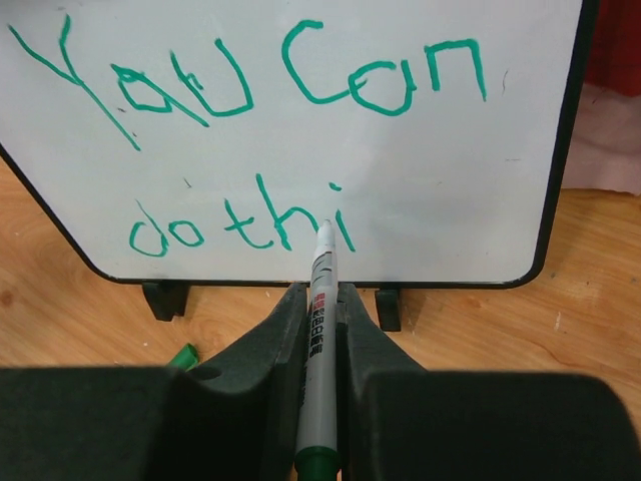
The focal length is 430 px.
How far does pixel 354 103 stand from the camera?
196 millimetres

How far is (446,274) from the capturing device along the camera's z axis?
256 mm

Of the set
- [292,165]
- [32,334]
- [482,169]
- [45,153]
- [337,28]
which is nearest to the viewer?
[337,28]

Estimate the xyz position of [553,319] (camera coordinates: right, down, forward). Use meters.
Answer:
(0.145, 0.049, 0.257)

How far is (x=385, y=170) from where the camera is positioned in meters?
0.22

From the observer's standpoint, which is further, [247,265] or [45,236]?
[45,236]

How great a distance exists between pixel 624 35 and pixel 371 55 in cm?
10.4

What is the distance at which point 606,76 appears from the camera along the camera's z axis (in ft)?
0.61

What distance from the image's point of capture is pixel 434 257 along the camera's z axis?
0.816 ft

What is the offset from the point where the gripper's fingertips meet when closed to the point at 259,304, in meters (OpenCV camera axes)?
(-0.045, 0.027, 0.161)

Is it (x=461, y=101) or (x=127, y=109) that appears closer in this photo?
(x=461, y=101)

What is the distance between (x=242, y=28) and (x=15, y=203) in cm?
33.1

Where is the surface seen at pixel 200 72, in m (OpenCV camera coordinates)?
(-0.055, -0.078, 0.200)

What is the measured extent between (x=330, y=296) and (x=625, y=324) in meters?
0.22

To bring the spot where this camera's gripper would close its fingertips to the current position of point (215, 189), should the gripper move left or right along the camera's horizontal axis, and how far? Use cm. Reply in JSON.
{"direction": "left", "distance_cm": 6.1}

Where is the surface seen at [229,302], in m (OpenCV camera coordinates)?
(-0.065, 0.045, 0.317)

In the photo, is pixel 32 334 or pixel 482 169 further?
pixel 32 334

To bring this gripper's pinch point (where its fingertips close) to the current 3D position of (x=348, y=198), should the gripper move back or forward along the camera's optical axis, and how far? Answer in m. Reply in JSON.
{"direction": "forward", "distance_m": 0.084}

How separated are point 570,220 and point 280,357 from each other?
0.840ft

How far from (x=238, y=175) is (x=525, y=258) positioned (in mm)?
166

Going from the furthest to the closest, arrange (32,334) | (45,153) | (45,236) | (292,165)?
(45,236)
(32,334)
(45,153)
(292,165)

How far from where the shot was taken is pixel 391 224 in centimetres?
23.9

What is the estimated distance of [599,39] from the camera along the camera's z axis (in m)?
0.18

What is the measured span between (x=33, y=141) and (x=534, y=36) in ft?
0.85

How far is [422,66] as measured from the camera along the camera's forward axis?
0.586 feet

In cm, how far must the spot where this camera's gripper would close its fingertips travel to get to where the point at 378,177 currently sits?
9.2

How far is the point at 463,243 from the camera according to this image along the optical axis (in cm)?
23.8
